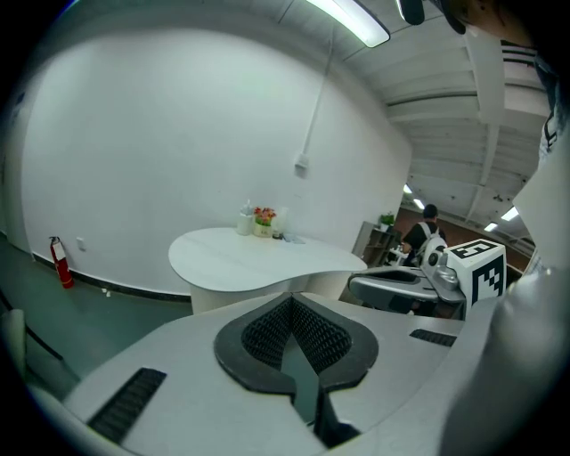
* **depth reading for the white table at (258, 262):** 22.5 inches
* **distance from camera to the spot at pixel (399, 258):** 124.3 inches
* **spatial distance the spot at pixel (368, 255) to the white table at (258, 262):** 61.2 inches
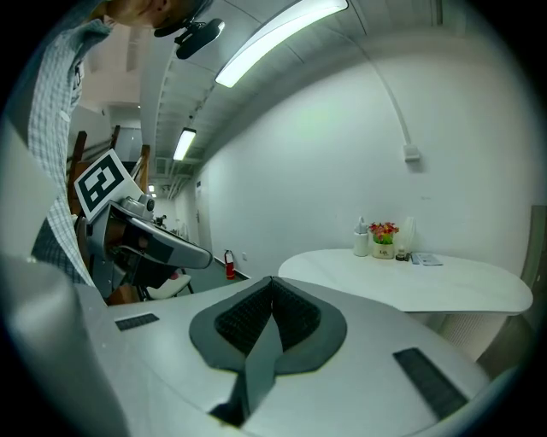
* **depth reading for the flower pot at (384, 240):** 21.4 inches
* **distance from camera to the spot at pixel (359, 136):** 26.9 inches
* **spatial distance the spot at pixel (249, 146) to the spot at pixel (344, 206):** 51.3 inches
